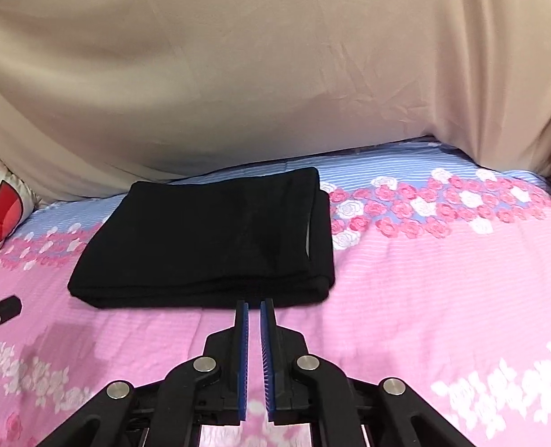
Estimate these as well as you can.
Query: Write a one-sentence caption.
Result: A folded black cloth lies on a pink floral sheet in front of a robot gripper.
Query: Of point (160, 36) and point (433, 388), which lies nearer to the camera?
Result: Point (433, 388)
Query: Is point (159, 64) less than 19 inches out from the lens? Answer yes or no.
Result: Yes
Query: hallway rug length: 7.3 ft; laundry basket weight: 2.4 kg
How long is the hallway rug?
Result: 7.3 ft
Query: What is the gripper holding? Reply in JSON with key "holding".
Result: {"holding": null}
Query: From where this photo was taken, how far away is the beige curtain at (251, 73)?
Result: Approx. 11.8 inches
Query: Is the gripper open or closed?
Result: Slightly open
